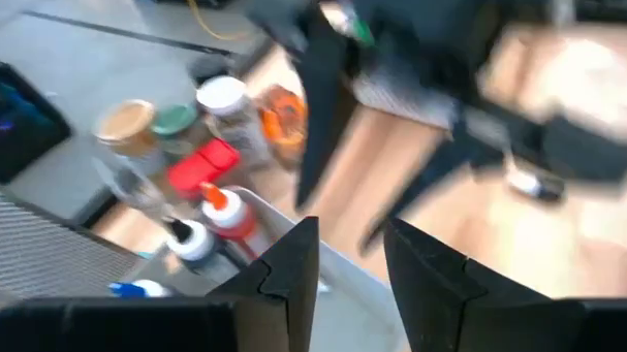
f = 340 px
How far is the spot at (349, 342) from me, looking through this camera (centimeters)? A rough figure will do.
The camera is 28 centimeters from the spot at (349, 342).
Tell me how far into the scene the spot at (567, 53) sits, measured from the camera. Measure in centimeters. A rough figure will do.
44 centimeters, roughly.
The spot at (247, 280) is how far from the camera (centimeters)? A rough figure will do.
Somewhere near 7 centimeters.
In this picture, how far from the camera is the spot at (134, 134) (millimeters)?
Somewhere near 330 millimeters.
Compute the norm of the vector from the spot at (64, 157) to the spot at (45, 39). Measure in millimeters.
roughly 1901 millimeters
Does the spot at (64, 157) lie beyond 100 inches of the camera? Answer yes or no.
no
